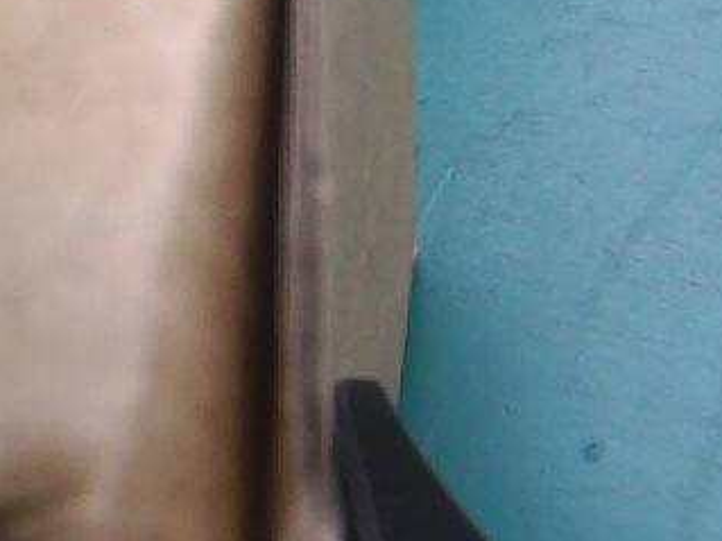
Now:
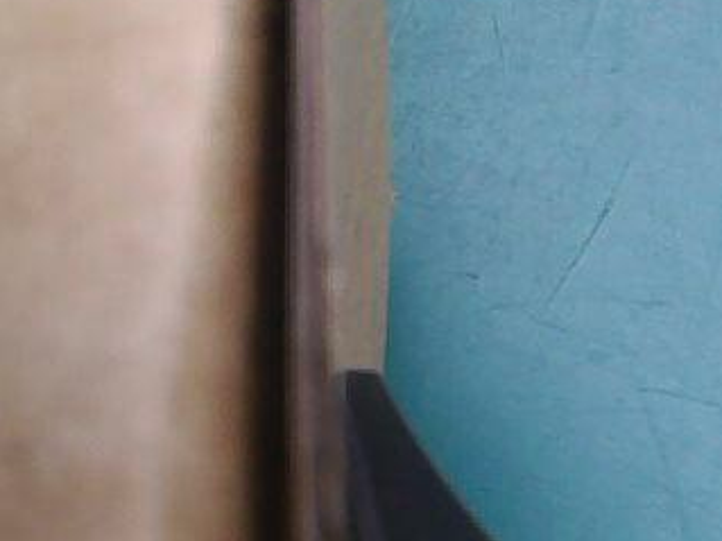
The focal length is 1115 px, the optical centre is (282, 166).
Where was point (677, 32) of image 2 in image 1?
[508, 248]
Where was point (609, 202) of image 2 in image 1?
hidden
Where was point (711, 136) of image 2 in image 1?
[541, 376]
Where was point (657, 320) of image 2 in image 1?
out of view
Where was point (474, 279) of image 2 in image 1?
out of view
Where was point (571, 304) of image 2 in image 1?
out of view
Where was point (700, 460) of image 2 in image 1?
out of view
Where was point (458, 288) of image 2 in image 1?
out of view
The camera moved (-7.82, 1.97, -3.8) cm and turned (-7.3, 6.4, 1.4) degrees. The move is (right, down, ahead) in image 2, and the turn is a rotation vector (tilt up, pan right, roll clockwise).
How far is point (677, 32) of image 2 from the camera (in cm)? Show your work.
Same point in image 1: (508, 248)
Lens distortion: small
Without the rotation = (508, 248) rotated by (7.3, -6.4, -1.4) degrees = (381, 101)
Shift in x = 381 - 677 = -296 px
Pixels from centre = 381 - 282 = 99 px
Depth = (focal length * move right - pixels from centre * move ahead) / shift = (1115 * (-7.82) - 99 * (-3.8)) / (-296) = (-8719.3 - (-376.2)) / (-296) = -8343.1 / (-296) = 28.2 cm
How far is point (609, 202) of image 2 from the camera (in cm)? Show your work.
Same point in image 1: hidden, so can't triangulate
Estimated depth ≈ 27.8 cm
